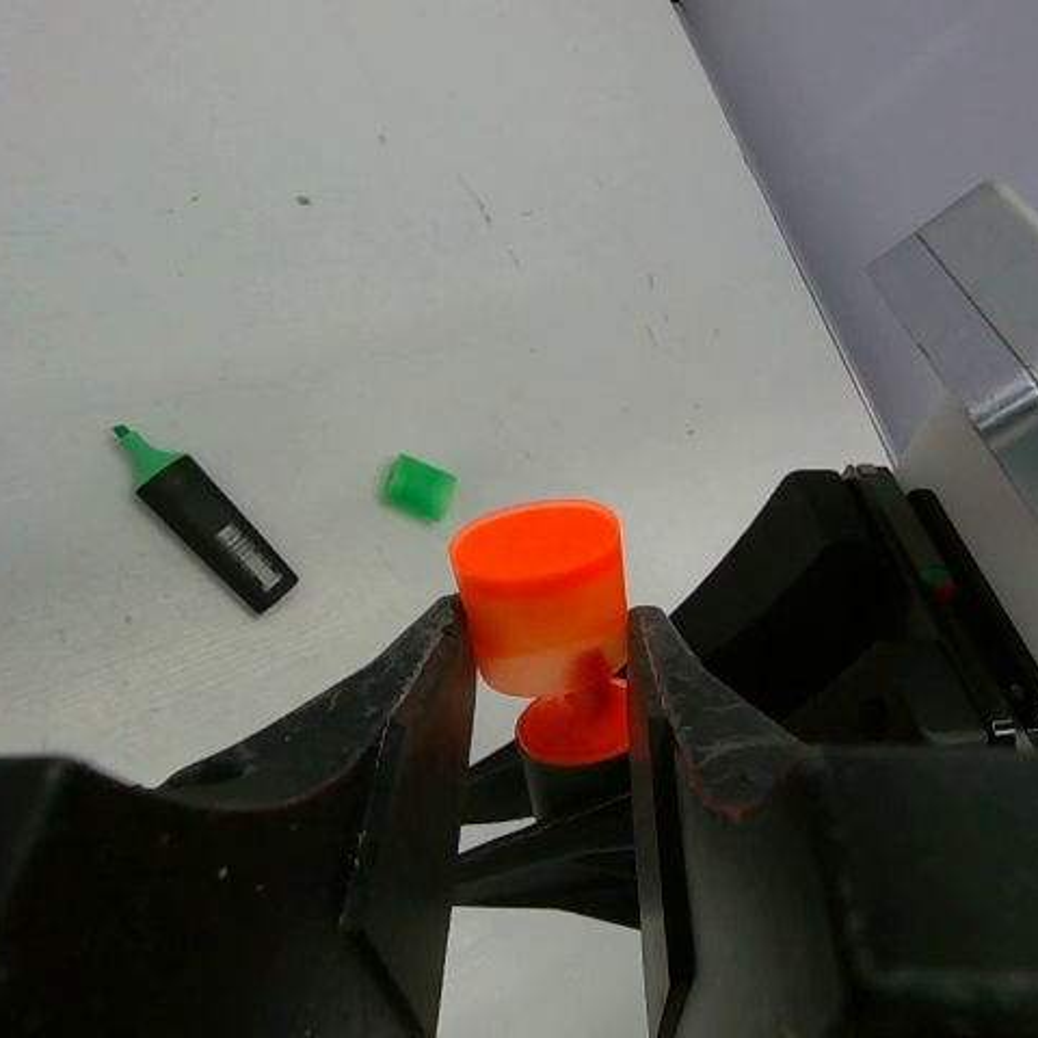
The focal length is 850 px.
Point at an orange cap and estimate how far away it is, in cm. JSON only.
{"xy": [539, 567], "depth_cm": 12.8}
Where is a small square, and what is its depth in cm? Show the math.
Location: (418, 487)
Opposite edges: (390, 477), (450, 501)
Size in the image = sqrt((450 - 390)^2 + (501 - 477)^2) = 65 px
Real size: about 3.2 cm
Depth = focal length * real size / size in the image = 850 * 3.2 / 65 = 41.8 cm
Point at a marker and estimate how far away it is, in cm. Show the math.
Location: (174, 485)
Opposite edges: (119, 426), (277, 601)
Size in the image = sqrt((277 - 119)^2 + (601 - 426)^2) = 236 px
Real size: about 9.9 cm
Depth = focal length * real size / size in the image = 850 * 9.9 / 236 = 35.7 cm
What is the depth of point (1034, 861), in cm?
3.2
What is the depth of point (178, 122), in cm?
42.6
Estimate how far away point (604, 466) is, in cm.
50.9
